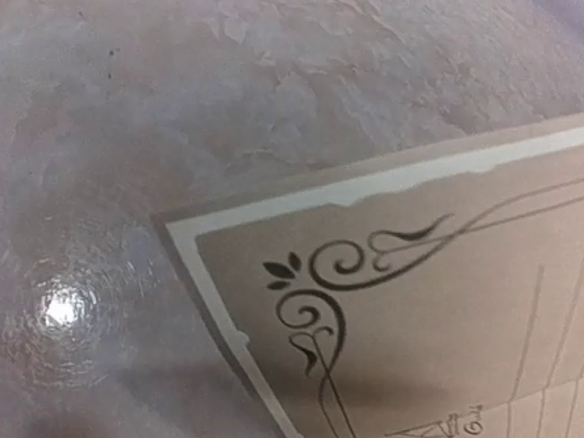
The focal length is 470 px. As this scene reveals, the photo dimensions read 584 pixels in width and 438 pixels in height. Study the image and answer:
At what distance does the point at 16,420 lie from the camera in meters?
0.134

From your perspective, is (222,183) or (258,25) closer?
(222,183)

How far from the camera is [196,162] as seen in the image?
202 mm

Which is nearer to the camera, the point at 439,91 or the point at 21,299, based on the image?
the point at 21,299

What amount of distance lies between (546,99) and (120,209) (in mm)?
408

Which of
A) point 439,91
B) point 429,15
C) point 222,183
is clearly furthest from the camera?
point 429,15

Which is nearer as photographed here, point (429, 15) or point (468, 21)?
point (429, 15)

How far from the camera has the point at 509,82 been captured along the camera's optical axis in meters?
0.371

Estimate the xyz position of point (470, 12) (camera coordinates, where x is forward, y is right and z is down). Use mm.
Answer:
(383, 160, -196)

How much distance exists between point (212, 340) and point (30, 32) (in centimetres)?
16.2

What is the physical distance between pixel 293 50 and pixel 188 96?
0.075 m

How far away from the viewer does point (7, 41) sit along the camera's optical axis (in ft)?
0.576

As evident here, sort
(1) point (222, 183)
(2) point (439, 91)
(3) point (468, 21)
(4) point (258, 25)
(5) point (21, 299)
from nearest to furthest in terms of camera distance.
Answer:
(5) point (21, 299) < (1) point (222, 183) < (4) point (258, 25) < (2) point (439, 91) < (3) point (468, 21)

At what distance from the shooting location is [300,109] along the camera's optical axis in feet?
0.789

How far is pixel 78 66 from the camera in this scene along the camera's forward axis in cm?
18.9

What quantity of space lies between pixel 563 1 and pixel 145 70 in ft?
1.945

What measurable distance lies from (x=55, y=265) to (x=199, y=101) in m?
0.099

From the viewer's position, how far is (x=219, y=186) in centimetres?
20.4

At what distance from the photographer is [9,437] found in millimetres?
130

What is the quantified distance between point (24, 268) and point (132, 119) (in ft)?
0.259

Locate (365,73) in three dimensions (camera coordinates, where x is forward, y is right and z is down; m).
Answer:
(0.276, 0.044, -0.091)

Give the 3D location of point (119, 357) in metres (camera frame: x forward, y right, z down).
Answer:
(0.160, -0.065, 0.050)

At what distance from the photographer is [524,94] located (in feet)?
1.246
